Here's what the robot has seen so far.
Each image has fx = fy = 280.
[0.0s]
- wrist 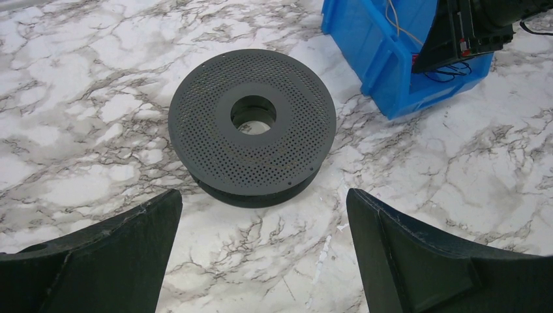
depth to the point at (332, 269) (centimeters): 33.8
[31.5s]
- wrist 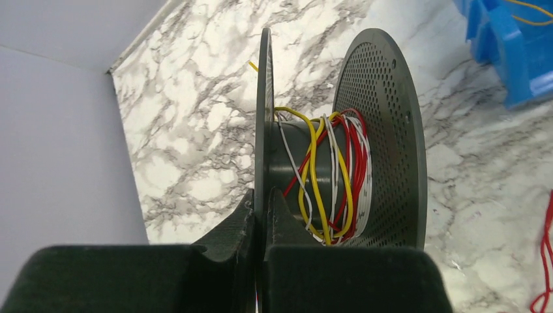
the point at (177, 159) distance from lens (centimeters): 52.9
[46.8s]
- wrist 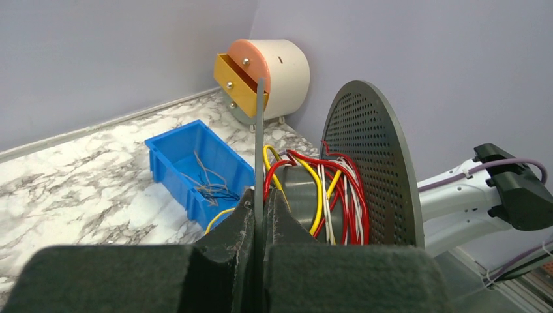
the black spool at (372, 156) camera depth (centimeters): 15.4
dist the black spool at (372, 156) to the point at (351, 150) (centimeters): 3.0
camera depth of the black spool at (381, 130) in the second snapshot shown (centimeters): 15.4
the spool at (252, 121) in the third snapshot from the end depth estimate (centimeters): 40.7
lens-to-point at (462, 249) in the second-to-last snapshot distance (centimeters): 29.3
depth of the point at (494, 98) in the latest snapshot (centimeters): 62.6
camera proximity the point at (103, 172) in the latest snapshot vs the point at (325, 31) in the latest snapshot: point at (103, 172) in the latest snapshot
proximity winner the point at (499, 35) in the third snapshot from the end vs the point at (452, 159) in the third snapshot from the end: point at (499, 35) in the third snapshot from the end
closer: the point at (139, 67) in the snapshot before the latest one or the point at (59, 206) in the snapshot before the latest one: point at (59, 206) in the snapshot before the latest one
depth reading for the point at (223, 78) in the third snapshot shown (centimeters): 84.9
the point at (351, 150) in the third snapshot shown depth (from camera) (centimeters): 18.4
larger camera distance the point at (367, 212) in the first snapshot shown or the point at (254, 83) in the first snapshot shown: point at (254, 83) in the first snapshot shown
